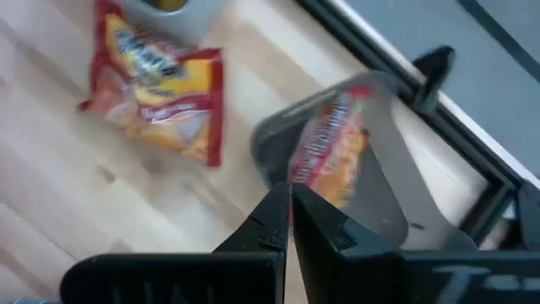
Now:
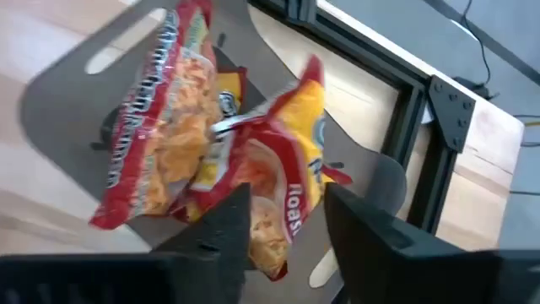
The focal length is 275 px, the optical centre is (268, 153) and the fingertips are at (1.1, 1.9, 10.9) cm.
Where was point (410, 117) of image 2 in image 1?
[494, 208]
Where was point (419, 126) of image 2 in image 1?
[500, 218]
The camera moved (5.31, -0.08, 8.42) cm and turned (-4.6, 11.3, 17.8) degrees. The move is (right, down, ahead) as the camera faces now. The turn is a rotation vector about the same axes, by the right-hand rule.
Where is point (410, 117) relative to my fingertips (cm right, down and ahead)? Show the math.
Match in image 1: (494, 208)
Lens distortion: small
Without the rotation = (494, 208) rotated by (4.6, -11.3, -17.8) degrees = (417, 126)
Parallax in y = 126 - 117 = 9 px, too small to triangulate
Depth ≈ 26.6 cm
Right of the camera ≈ 13.9 cm
Down from the camera ≈ -3.4 cm
From the fingertips = (right, down, depth) - fingertips = (13.9, -3.4, 26.6) - (1.1, 1.9, 10.9) = (12.8, -5.3, 15.7) cm
Would closing now pinch that exact spot? no
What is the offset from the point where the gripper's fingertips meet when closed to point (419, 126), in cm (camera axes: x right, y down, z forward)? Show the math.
Match in image 1: (500, 218)
Lens distortion: small
Without the rotation = (500, 218) rotated by (4.6, -11.3, -17.8) degrees = (423, 132)
Parallax in y = 132 - 126 = 6 px, too small to triangulate
Depth ≈ 26.6 cm
Right of the camera ≈ 14.8 cm
Down from the camera ≈ -2.6 cm
From the fingertips = (right, down, depth) - fingertips = (14.8, -2.6, 26.6) - (1.1, 1.9, 10.9) = (13.7, -4.5, 15.7) cm
Would closing now pinch that exact spot? no
